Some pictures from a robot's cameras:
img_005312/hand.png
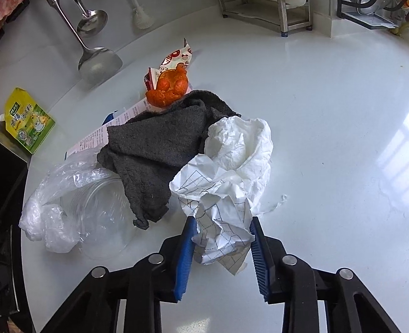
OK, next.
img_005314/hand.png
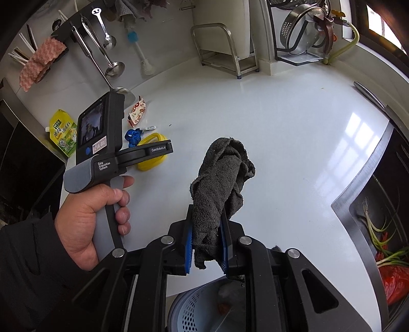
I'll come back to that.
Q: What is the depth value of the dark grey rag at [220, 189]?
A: 109 millimeters
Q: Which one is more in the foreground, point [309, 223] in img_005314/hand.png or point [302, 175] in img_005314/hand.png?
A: point [309, 223] in img_005314/hand.png
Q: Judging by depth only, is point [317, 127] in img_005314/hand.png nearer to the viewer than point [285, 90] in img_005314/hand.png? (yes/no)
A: yes
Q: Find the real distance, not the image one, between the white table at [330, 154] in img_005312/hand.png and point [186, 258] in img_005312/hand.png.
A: 149 millimeters
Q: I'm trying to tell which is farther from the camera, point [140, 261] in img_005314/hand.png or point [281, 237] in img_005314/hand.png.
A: point [281, 237] in img_005314/hand.png
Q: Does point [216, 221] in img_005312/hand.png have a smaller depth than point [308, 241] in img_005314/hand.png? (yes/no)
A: yes
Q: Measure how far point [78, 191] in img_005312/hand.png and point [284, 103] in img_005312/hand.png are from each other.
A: 226 millimeters
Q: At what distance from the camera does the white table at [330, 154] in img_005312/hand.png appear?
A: 146 millimeters
